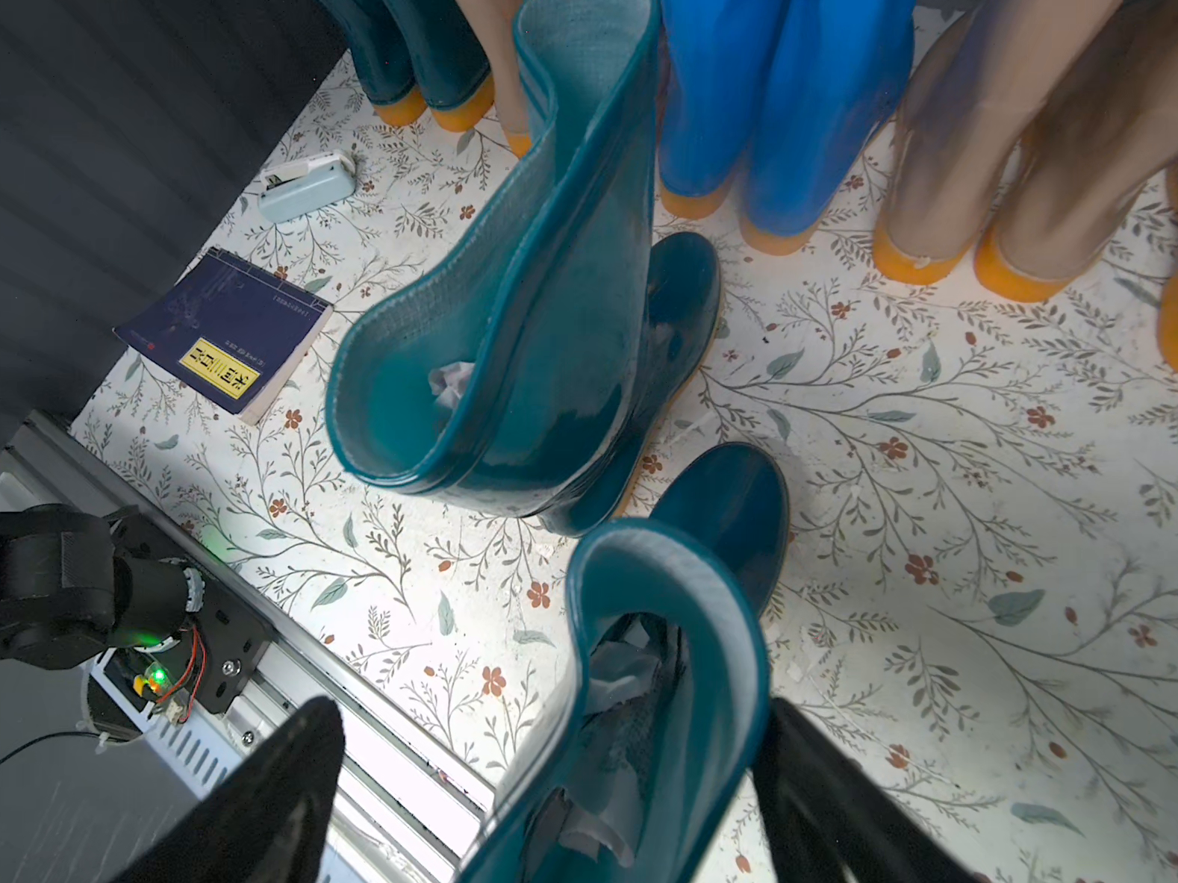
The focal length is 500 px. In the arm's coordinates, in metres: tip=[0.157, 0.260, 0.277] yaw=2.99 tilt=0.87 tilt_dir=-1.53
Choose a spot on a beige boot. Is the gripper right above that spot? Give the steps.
Beige boot: pixel (1114, 132)
Going straight down, the gripper lands at: (643, 679)
Gap right in the picture ≈ 0.257 m
Gap up in the picture ≈ 0.240 m
Picture right, in the arm's axes = (cos(yaw), sin(yaw)) = (cos(2.99), sin(2.99)) = (-0.989, 0.151)
Picture up, in the arm's axes = (-sin(yaw), cos(yaw)) = (-0.151, -0.989)
Move = gap right × picture right + gap up × picture up = 0.257 × (-0.989, 0.151) + 0.240 × (-0.151, -0.989) = (-0.290, -0.199) m
Goal = tip + move = (0.157, 0.260) + (-0.290, -0.199) = (-0.133, 0.061) m
Distance to move = √((-0.290)² + (-0.199)²) = 0.352 m
Lined up (within 0.02 m)? 0.352 ≥ 0.02, so no
